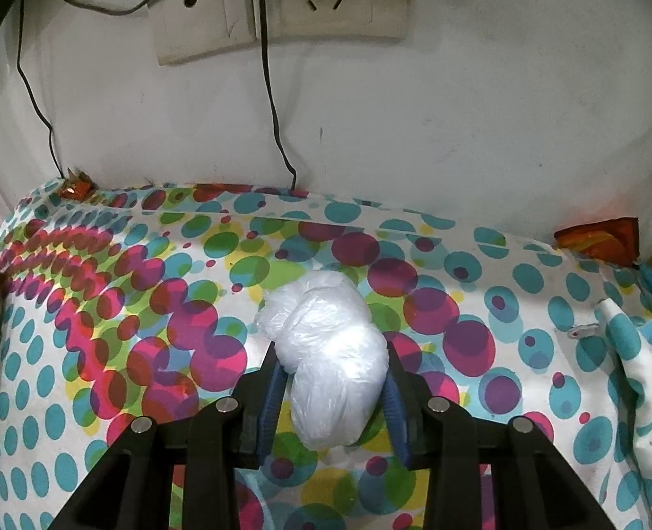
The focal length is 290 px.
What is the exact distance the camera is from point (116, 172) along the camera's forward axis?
0.25 metres

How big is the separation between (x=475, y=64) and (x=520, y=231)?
12.4cm

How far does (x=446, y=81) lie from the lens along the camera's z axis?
0.13 m

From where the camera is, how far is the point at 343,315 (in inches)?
3.86

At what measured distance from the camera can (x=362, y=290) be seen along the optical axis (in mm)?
154

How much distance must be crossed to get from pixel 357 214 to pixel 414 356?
0.343ft

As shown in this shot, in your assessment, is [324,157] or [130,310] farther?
[324,157]

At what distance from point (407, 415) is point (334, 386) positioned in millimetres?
23

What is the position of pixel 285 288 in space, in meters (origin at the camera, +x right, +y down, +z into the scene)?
(-0.017, 0.010, 0.122)

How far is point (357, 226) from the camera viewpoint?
187mm

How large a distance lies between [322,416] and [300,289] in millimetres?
55

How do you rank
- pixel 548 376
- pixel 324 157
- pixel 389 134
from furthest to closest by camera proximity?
pixel 324 157 > pixel 389 134 > pixel 548 376

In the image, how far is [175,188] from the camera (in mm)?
234

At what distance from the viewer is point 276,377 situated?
9.1cm

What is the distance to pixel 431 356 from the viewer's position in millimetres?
126

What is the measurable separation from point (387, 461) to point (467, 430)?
5.2cm

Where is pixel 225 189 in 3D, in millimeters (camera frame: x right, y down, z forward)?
(-83, -62, 225)

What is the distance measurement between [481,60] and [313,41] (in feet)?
0.31

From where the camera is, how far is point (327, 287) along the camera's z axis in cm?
11.2

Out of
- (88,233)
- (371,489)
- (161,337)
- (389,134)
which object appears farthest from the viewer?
(88,233)

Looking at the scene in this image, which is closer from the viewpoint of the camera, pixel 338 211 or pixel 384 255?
pixel 384 255

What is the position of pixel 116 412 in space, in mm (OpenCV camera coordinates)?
(-110, 76, 108)

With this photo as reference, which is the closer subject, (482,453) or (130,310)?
(482,453)
